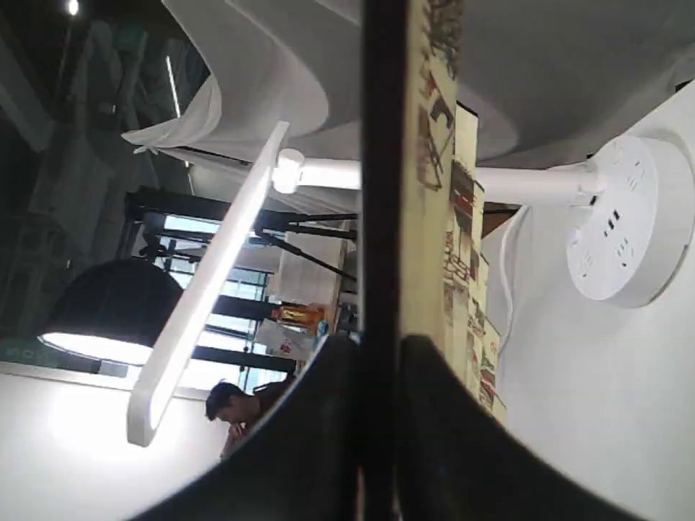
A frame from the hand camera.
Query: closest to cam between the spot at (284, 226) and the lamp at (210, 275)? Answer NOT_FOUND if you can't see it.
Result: The lamp at (210, 275), I think.
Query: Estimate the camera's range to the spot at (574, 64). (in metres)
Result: I'd estimate 1.8 meters.
